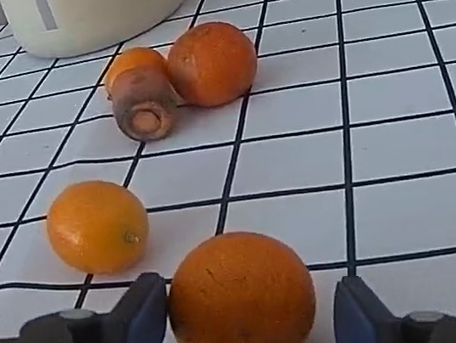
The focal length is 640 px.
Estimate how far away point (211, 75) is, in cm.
29.1
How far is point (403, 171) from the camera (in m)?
0.23
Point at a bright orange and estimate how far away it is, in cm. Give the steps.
Location: (212, 63)
Opposite edges: (173, 83), (253, 43)
Apparent span = √((253 - 173)² + (83 - 43)²) = 89 px
Physical span ≈ 4.2 cm
Distance = focal length · physical span / apparent span = 640 · 4.2 / 89 = 30.2 cm
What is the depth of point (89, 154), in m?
0.30
